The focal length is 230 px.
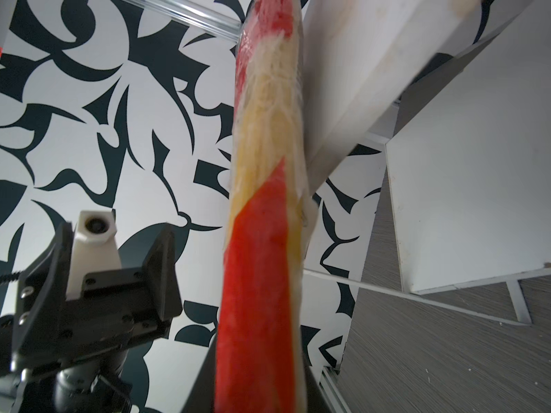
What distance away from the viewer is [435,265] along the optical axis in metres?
0.227

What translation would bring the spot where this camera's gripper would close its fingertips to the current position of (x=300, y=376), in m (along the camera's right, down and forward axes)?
(0.013, -0.012, -0.036)

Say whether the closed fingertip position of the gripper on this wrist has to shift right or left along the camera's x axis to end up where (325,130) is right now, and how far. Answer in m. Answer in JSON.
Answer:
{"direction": "right", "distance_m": 0.025}

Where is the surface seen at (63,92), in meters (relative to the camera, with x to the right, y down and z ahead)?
(-0.488, -0.246, 0.505)

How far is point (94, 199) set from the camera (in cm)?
52.0

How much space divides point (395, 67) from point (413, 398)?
0.496 m

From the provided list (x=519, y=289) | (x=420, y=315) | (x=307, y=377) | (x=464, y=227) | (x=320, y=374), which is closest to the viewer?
(x=307, y=377)

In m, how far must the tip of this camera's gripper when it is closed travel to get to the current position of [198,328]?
0.571

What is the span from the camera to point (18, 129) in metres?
0.485

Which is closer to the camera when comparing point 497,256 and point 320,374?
point 497,256

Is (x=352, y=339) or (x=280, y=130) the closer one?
(x=280, y=130)

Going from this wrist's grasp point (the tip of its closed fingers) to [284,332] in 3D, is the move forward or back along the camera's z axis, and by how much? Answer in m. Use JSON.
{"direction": "back", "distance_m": 0.037}

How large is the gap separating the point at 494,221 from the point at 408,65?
0.191 metres

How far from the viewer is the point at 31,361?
0.137 meters

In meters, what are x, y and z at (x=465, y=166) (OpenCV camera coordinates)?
(0.173, -0.034, 0.223)

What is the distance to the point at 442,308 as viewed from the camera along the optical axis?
1.242 ft

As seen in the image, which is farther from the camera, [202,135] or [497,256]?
[202,135]

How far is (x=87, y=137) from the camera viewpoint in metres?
0.516

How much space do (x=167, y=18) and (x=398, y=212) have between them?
0.656m

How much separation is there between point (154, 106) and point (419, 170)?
56.7cm

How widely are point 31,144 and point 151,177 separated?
0.866 ft

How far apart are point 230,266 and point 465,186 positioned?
0.243 m

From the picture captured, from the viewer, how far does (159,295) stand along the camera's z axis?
0.656 feet

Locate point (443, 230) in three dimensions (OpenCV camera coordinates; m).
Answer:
(0.157, 0.021, 0.227)

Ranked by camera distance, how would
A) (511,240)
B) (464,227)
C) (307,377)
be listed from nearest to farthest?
(307,377) < (511,240) < (464,227)

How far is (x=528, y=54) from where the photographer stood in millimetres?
198

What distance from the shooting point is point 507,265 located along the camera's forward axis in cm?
17.5
